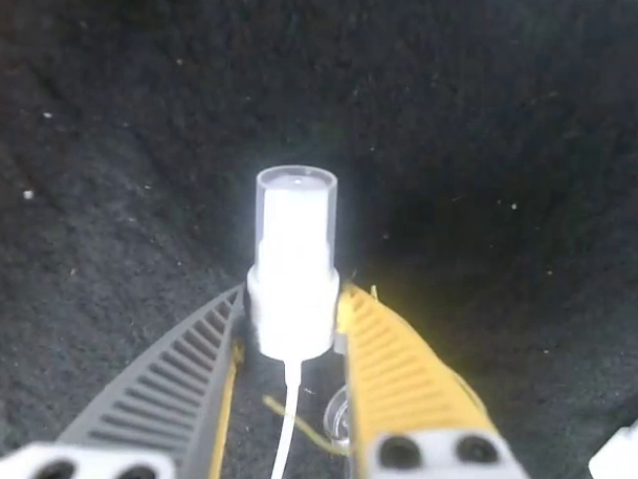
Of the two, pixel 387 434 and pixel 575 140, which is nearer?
pixel 387 434

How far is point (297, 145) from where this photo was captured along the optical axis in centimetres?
11.5

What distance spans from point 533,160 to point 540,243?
23mm

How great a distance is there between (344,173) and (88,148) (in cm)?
6.3

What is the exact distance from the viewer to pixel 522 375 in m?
0.145

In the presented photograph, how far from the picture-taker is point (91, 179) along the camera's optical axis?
11.8 centimetres

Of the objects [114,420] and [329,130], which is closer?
[114,420]

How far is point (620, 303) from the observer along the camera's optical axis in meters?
0.135

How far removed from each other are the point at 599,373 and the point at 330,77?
11.9 cm

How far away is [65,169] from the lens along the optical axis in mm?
117

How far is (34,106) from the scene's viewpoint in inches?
4.34

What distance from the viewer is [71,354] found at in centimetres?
14.0

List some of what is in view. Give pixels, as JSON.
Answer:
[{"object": "tube", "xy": [288, 417]}]

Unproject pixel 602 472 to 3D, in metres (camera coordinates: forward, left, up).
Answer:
(0.160, -0.094, -0.077)

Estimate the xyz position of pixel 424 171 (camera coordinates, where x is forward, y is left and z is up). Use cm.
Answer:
(11.8, -2.6, 1.7)

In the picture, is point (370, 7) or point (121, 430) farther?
point (370, 7)

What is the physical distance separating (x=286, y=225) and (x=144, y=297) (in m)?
0.054

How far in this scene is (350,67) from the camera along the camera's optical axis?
0.108 m
